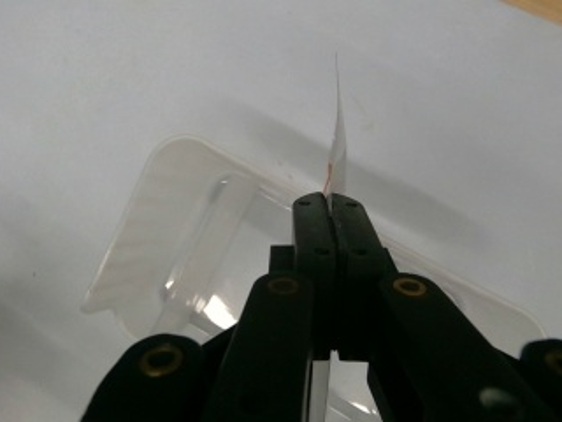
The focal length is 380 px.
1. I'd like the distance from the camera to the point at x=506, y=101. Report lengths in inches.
10.9 inches
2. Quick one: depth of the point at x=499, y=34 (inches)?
11.0 inches
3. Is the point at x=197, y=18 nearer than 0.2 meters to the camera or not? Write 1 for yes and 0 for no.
0
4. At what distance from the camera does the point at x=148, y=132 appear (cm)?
31.9 centimeters
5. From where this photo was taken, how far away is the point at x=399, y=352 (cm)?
6.2 centimeters
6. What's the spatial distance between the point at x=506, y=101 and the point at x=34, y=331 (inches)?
16.8 inches
